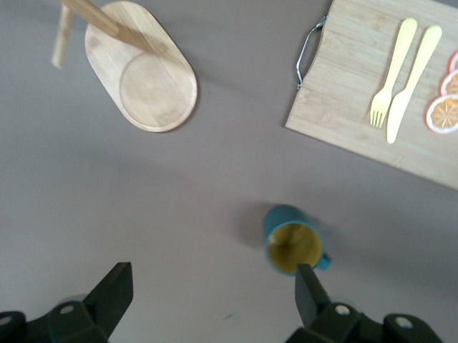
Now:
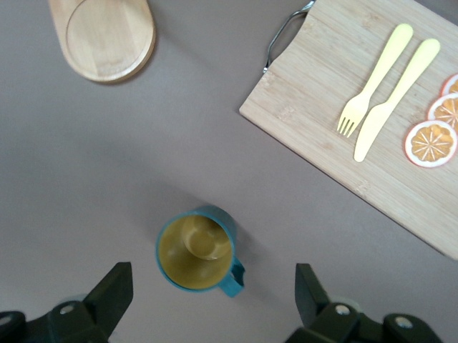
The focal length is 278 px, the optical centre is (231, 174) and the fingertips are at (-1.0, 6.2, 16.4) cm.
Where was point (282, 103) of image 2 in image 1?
[320, 111]
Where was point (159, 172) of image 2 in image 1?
[233, 190]
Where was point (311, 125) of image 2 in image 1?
[347, 123]
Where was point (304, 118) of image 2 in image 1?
[340, 119]
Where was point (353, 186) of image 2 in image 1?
[391, 163]
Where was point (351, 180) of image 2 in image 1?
[388, 158]
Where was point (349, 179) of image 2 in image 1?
[386, 158]
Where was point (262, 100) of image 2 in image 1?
[303, 113]
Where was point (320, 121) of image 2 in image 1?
[354, 119]
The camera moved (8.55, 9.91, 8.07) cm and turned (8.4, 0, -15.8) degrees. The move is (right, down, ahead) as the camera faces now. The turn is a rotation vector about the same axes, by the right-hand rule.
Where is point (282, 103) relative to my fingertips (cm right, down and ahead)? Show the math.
Same point in image 1: (320, 111)
Lens distortion: small
Corrected for the turn = (320, 111) rotated by (-8.4, 0, 15.8) degrees = (327, 178)
Shift in y = 178 − 103 = 75 px
Pixels from centre = 178 − 174 = 4 px
Depth = (focal length × move down − pixels from centre × move ahead) ÷ shift = (278 × 9.91 − 4 × 8.07) ÷ 75 = (2754.98 − 32.28) ÷ 75 = 2722.7 ÷ 75 = 36.3 cm
Right of the camera = (x − centre x) × depth ÷ focal length = (282 − 231) × 36.3 ÷ 278 = 6.7 cm
Down from the camera = (y − centre y) × depth ÷ focal length = (103 − 174) × 36.3 ÷ 278 = -9.3 cm
From the fingertips = (right, down, depth) − fingertips = (6.7, -9.3, 36.3) − (-1.0, 6.2, 16.4) = (7.7, -15.5, 19.9) cm
Between the fingers? no
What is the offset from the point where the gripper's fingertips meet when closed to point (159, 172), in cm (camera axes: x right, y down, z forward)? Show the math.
Same point in image 1: (233, 190)
Lens distortion: small
Corrected for the turn = (233, 190) rotated by (-8.4, 0, 15.8) degrees = (223, 231)
Shift in x = 223 − 159 = 64 px
Pixels from centre = 223 − 231 = -8 px
Depth = (focal length × move right − pixels from centre × move ahead) ÷ shift = (278 × 8.55 − (-8) × 8.07) ÷ 64 = (2376.9 − (-64.56)) ÷ 64 = 2441.46 ÷ 64 = 38.1 cm
Right of the camera = (x − centre x) × depth ÷ focal length = (159 − 231) × 38.1 ÷ 278 = -9.9 cm
Down from the camera = (y − centre y) × depth ÷ focal length = (172 − 174) × 38.1 ÷ 278 = -0.3 cm
From the fingertips = (right, down, depth) − fingertips = (-9.9, -0.3, 38.1) − (-1.0, 6.2, 16.4) = (-8.9, -6.5, 21.7) cm
Between the fingers? no
